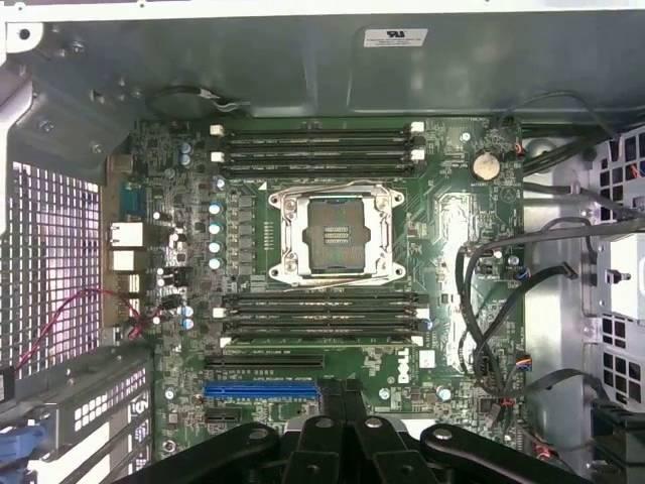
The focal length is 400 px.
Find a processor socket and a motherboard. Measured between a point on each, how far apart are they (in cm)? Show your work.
Processor socket: at (335, 227), depth ≈ 30.2 cm
Motherboard: at (303, 239), depth ≈ 30.2 cm
Gap across the image ≈ 2.5 cm
Depth gap = 30.2 − 30.2 = 0.0 cm
Straight-line distance = √(gap across the image² + depth gap²) = √(2.5² + 0.0²) = 2.5 cm
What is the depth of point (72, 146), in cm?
22.4
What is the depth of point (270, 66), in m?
0.22
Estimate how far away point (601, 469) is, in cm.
25.3
